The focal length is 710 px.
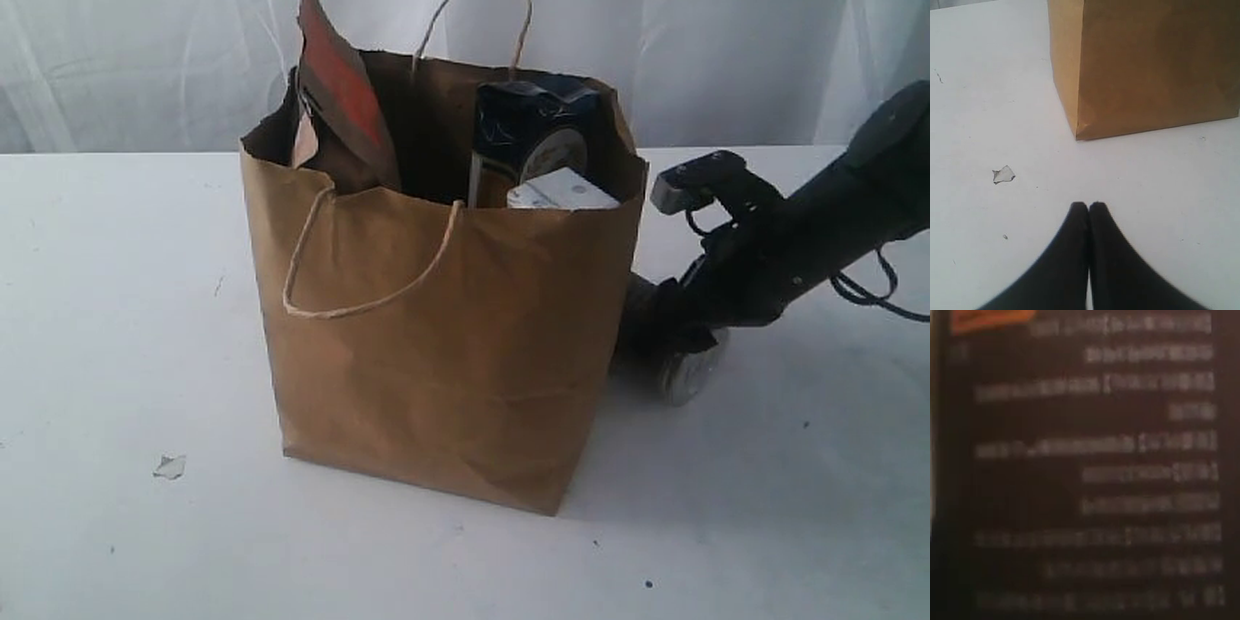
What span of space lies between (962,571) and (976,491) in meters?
0.011

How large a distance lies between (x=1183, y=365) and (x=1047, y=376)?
0.72 inches

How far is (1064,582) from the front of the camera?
3.64 inches

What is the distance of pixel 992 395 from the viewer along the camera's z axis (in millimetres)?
98

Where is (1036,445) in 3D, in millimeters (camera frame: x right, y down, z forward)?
(-6, -3, 95)

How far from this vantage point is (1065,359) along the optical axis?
9.3cm

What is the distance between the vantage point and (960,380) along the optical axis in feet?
0.334

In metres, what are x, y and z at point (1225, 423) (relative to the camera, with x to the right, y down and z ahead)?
(0.019, -0.005, 0.093)

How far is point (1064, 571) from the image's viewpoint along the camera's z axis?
0.304ft

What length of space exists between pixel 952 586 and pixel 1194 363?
4.5 cm

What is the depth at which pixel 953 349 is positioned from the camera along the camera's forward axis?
103mm

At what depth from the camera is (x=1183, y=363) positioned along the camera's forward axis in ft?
0.303

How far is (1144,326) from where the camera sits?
9.2cm

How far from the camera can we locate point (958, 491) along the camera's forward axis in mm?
102

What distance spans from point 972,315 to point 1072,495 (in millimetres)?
30

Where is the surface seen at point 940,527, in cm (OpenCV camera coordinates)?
(-2.1, 0.9, 10.5)
